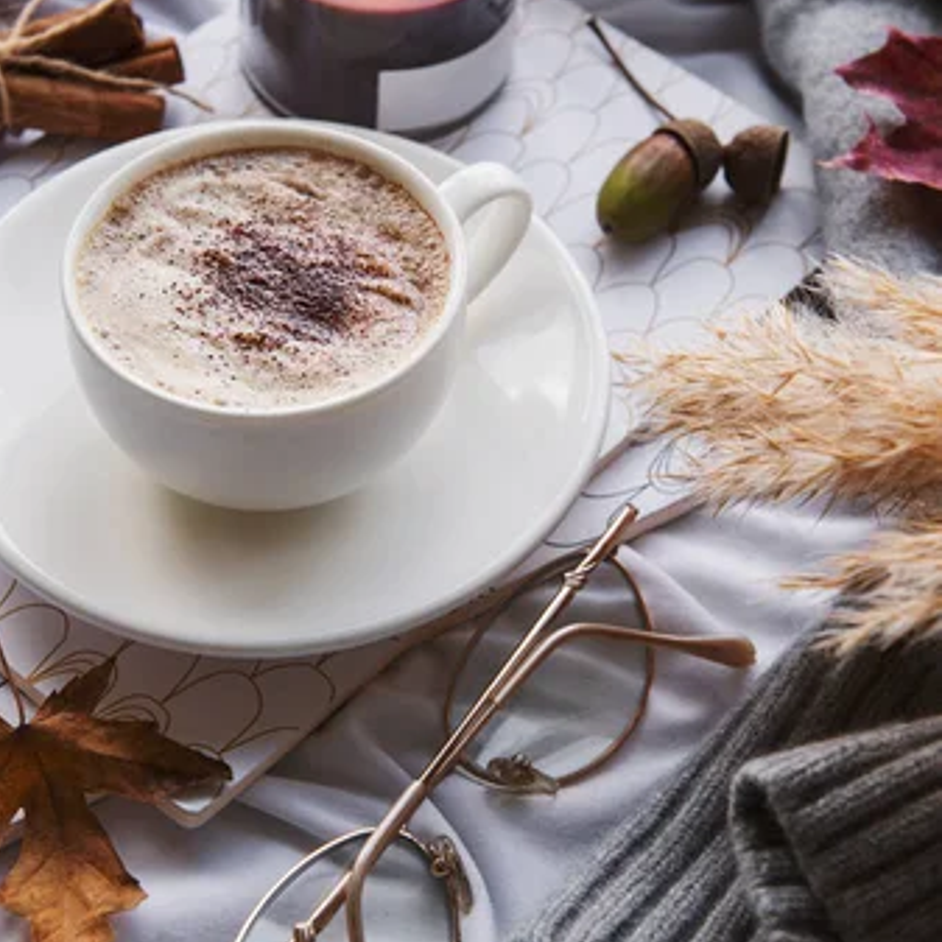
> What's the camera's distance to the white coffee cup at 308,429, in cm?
58.3 cm
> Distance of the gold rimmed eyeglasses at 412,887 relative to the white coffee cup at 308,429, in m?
0.100 m
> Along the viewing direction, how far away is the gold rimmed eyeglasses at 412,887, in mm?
593 mm
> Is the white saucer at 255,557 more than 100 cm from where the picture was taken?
no
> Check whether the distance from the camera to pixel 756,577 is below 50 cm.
no
